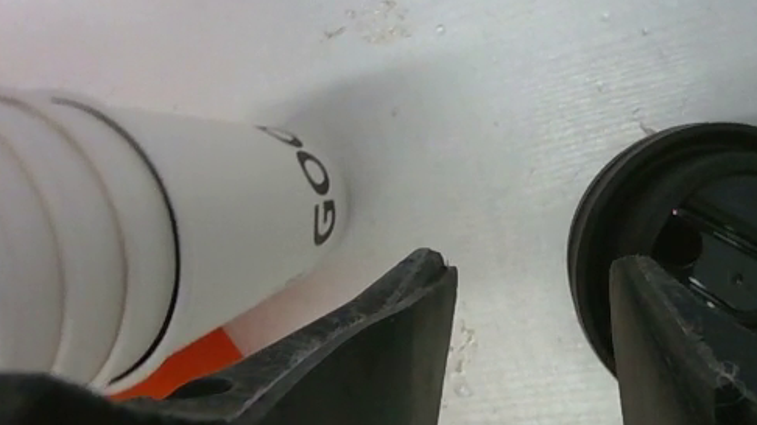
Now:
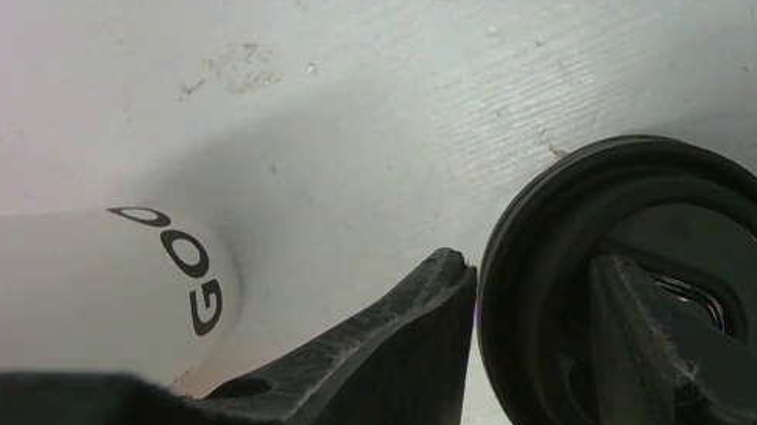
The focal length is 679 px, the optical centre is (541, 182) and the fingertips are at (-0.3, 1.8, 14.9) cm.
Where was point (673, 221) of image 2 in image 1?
[751, 190]
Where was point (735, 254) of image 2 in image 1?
out of view
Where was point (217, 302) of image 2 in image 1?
[331, 220]
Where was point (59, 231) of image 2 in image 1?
[225, 135]
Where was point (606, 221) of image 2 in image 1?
[693, 185]
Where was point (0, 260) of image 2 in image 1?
[190, 149]
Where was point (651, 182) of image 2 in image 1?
[735, 156]
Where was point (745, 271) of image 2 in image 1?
out of view
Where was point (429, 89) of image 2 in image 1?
[540, 60]
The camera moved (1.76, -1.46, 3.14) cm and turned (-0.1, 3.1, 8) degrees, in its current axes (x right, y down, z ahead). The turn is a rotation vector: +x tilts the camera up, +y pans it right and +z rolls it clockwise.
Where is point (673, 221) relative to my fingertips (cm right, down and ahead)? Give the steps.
Match in image 1: (751, 190)
Lens distortion: small
Corrected for the turn = (751, 190) rotated by (0.1, -3.1, -8) degrees = (710, 162)
Parallax in y = 162 − 221 = -59 px
Pixels from centre = 162 − 182 = -20 px
Depth = (focal length × move down − pixels from centre × move ahead) ÷ parallax = (679 × (-1.46) − (-20) × 3.14) ÷ (-59) = (-991.34 − (-62.8)) ÷ (-59) = -928.54 ÷ (-59) = 15.7 cm
Right of the camera = (x − centre x) × depth ÷ focal length = (673 − 541) × 15.7 ÷ 679 = 3.1 cm
Down from the camera = (y − centre y) × depth ÷ focal length = (221 − 182) × 15.7 ÷ 679 = 0.9 cm
Offset = (right, down, depth) − fingertips = (3.1, 0.9, 15.7) − (-0.3, 1.8, 14.9) = (3.4, -0.9, 0.8) cm
Between the fingers? maybe
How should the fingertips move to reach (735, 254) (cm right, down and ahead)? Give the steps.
Match in image 1: out of view, so can't triangulate
Depth ≈ 16.3 cm
Right of the camera = (x − centre x) × depth ÷ focal length = (735 − 541) × 16.3 ÷ 679 = 4.7 cm
Down from the camera = (y − centre y) × depth ÷ focal length = (254 − 182) × 16.3 ÷ 679 = 1.7 cm
Offset = (right, down, depth) − fingertips = (4.7, 1.7, 16.3) − (-0.3, 1.8, 14.9) = (5.0, -0.1, 1.4) cm
Between the fingers? maybe
